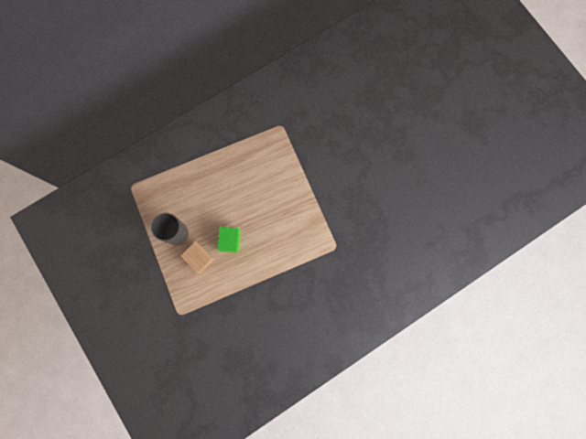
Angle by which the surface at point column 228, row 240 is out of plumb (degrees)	90°
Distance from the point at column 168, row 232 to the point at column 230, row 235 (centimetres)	13.8 centimeters
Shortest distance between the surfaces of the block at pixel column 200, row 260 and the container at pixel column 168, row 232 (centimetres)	2.1 centimeters
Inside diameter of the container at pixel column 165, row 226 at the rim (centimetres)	5.2 centimeters
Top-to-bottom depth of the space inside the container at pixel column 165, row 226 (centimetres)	8.1 centimeters
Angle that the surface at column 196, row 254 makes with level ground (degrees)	0°
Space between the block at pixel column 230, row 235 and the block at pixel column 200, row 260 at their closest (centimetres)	1.8 centimeters
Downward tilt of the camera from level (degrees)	80°
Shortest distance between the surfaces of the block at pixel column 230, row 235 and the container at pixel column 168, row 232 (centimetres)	6.9 centimeters
